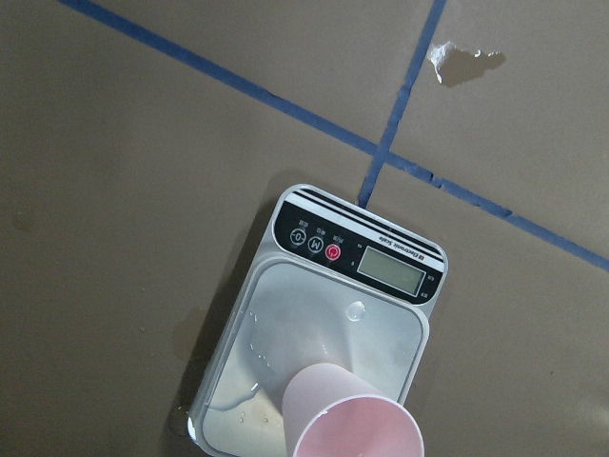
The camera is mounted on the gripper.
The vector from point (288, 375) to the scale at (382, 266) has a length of five inches.
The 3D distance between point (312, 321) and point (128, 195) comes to seven inches.
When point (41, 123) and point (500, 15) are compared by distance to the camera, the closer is point (41, 123).
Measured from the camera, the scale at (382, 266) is fifteen inches away.
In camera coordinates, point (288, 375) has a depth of fourteen inches.
